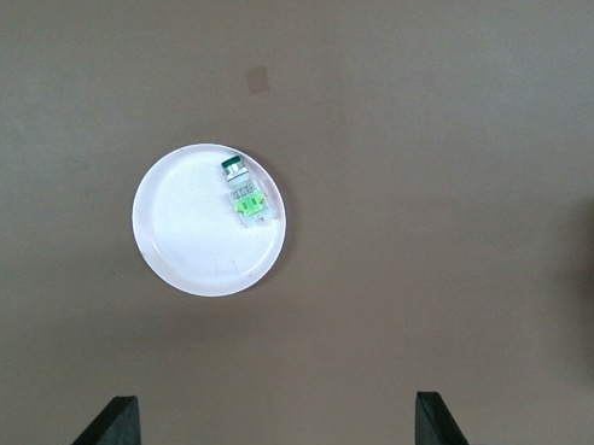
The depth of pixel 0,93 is 22.5 in.
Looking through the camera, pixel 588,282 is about 22.2 in away.
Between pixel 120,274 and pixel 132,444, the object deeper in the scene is pixel 120,274.
